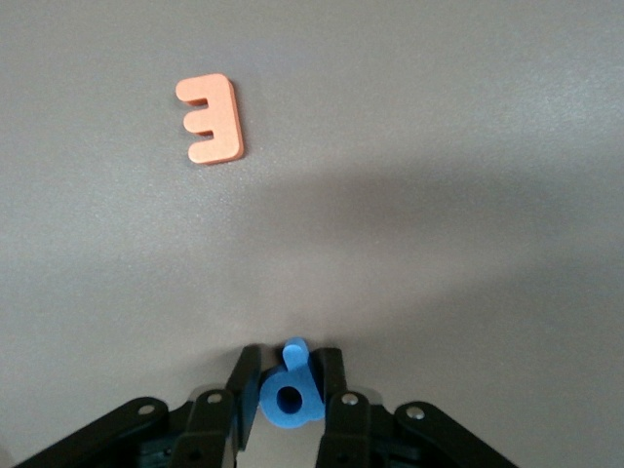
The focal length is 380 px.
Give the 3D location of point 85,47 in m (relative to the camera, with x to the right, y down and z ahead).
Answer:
(-0.091, -0.076, 0.149)

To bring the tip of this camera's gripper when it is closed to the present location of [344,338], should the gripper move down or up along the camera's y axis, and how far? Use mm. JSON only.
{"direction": "up", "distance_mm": 21}

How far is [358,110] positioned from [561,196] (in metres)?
0.086

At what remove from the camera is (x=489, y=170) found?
0.482 feet

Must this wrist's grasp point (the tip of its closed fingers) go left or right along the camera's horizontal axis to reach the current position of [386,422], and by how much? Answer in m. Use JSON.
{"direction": "right", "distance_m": 0.032}

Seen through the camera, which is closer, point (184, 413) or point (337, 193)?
point (184, 413)

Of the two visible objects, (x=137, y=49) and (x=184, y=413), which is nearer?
(x=184, y=413)

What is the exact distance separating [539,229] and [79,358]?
20.0 cm

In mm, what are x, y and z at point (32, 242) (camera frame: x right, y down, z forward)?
(-119, 2, 158)

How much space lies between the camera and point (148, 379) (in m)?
0.163

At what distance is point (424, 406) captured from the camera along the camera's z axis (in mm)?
110

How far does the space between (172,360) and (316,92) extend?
0.126 meters

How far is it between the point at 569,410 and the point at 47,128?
0.245 metres

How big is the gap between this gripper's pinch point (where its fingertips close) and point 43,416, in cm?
11.2

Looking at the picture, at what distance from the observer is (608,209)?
147mm

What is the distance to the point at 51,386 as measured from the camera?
0.542ft

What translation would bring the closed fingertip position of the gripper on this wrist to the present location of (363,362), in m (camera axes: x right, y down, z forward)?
(0.030, -0.010, -0.007)

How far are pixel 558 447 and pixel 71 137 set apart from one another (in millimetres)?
239

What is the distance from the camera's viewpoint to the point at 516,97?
14.4cm

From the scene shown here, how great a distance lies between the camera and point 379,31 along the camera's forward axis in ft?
0.470

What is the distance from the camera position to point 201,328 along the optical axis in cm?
15.9

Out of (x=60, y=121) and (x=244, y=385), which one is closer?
(x=244, y=385)

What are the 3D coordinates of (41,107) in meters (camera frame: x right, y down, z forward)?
(-0.111, -0.053, 0.152)

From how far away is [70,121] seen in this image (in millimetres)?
152

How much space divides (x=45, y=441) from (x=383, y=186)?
7.32 inches
